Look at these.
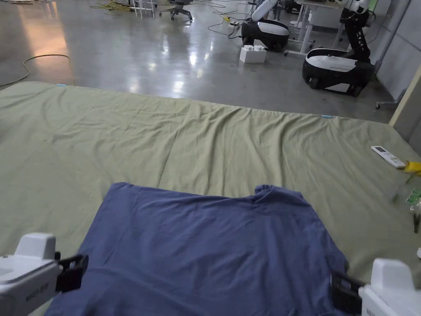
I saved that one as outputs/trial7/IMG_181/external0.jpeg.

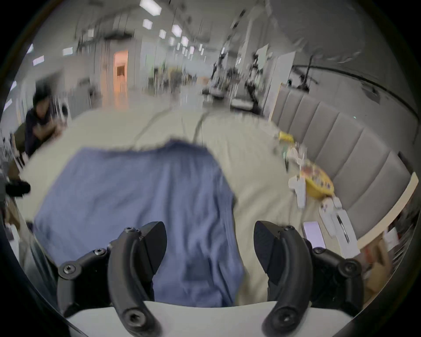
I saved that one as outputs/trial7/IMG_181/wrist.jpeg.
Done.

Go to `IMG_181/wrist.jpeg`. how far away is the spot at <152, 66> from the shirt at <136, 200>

714.3 centimeters or so.

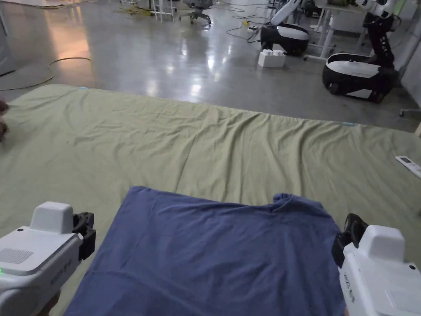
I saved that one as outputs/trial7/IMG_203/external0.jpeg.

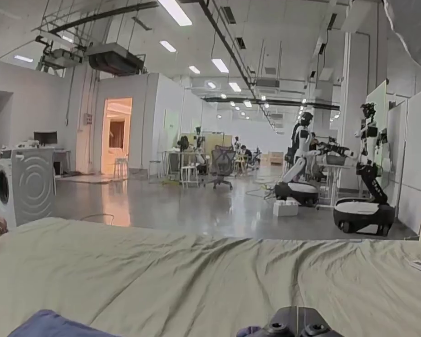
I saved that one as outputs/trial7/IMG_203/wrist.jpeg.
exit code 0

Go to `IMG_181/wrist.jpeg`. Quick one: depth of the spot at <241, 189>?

Depth: 37.5 centimeters.

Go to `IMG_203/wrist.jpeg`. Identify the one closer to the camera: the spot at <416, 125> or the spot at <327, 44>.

The spot at <416, 125> is closer to the camera.

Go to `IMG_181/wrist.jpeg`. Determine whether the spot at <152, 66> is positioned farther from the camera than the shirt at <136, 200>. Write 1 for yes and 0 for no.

1

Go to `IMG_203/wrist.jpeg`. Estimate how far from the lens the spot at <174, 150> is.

The camera is 723.3 centimeters from the spot at <174, 150>.

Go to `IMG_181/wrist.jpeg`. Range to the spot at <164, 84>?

The spot at <164, 84> sits about 488.8 centimeters away.

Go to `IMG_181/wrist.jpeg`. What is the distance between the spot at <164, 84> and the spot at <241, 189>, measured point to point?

About 657.2 centimeters, straight-line.

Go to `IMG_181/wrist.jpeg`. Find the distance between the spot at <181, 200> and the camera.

31.8 centimeters or so.

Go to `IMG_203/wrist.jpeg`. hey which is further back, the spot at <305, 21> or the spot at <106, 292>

The spot at <305, 21>, it's more distant.

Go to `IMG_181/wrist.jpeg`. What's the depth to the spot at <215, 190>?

It's about 35.9 centimeters away.

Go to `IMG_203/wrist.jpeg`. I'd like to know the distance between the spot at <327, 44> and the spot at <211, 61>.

roughly 347.3 centimeters

